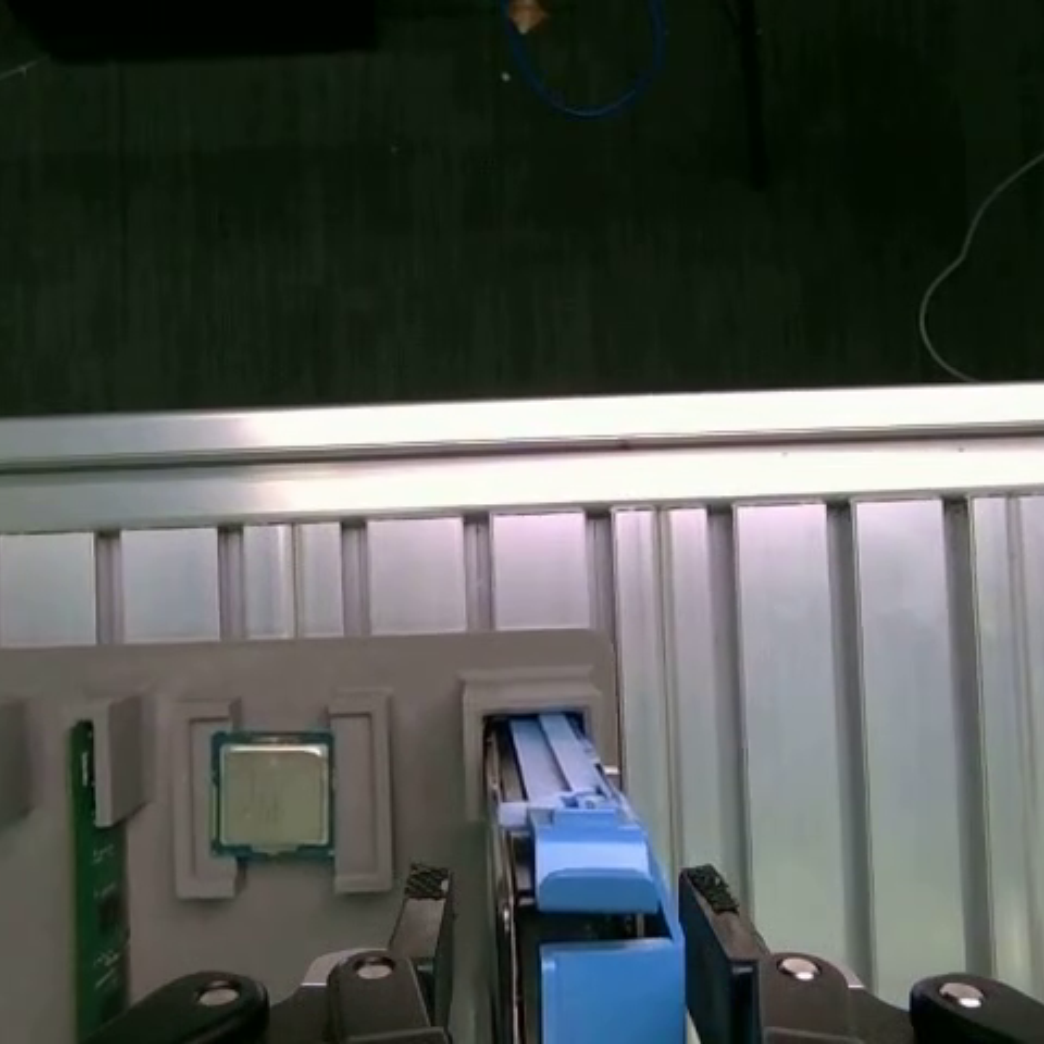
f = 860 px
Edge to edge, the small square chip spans 35mm.
